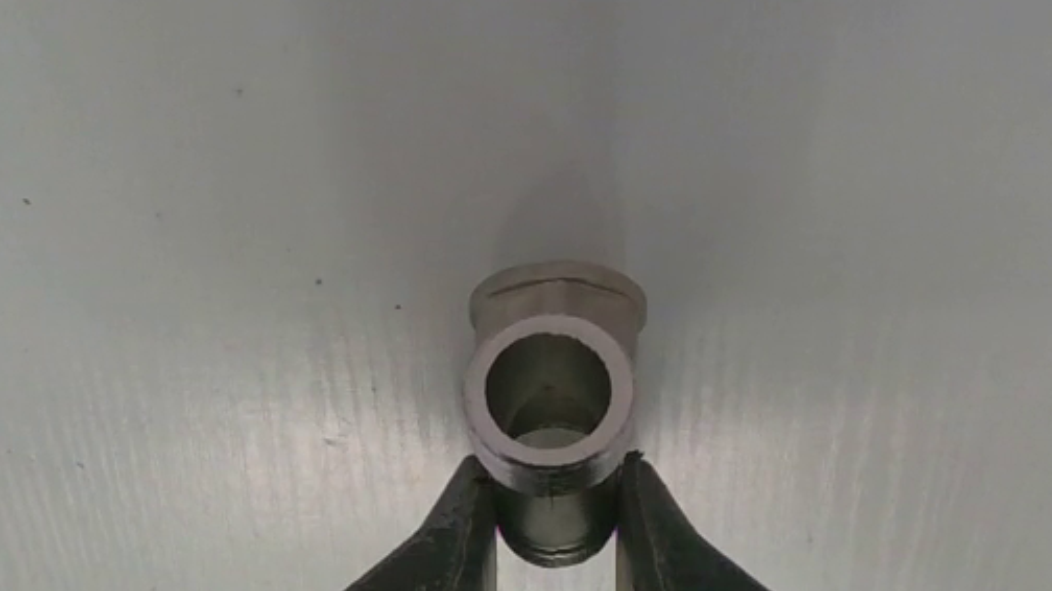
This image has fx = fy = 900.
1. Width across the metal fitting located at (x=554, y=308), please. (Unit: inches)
0.9 in
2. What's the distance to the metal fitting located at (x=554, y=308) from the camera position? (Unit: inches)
5.3 in
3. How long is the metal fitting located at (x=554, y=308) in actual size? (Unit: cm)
4.7 cm
